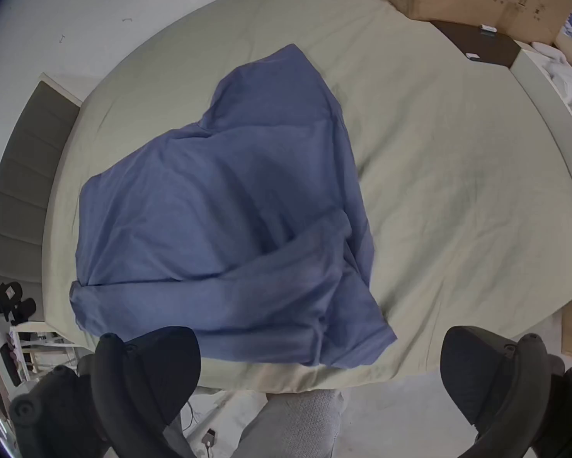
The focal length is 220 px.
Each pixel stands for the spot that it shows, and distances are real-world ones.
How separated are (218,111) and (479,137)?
400mm

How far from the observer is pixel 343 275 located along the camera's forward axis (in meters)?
0.22

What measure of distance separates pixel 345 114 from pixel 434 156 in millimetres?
130

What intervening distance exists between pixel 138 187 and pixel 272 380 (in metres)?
0.38

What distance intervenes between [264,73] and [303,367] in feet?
1.44

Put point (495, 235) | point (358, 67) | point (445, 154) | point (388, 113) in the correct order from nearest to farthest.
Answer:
point (495, 235)
point (445, 154)
point (388, 113)
point (358, 67)

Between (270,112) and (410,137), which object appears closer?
(410,137)

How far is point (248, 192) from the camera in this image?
0.905 feet

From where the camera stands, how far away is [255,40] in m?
0.35

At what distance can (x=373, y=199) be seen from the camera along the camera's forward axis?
0.757 feet

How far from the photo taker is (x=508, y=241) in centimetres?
17.0

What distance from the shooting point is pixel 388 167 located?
0.23 m

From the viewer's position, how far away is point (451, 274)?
0.19m

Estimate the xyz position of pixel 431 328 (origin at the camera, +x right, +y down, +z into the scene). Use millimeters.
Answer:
(152, 110, 185)

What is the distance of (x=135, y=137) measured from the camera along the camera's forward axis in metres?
0.39

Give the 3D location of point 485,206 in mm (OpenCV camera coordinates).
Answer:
(238, -27, 188)

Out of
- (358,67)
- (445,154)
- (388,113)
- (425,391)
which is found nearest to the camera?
(445,154)

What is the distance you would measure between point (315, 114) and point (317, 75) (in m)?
0.09

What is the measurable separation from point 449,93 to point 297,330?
1.279 ft

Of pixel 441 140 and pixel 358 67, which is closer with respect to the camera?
pixel 441 140

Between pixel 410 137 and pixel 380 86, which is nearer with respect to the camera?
pixel 410 137

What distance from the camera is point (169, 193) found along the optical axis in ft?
1.04

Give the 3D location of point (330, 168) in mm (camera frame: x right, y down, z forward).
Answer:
(52, -72, 252)
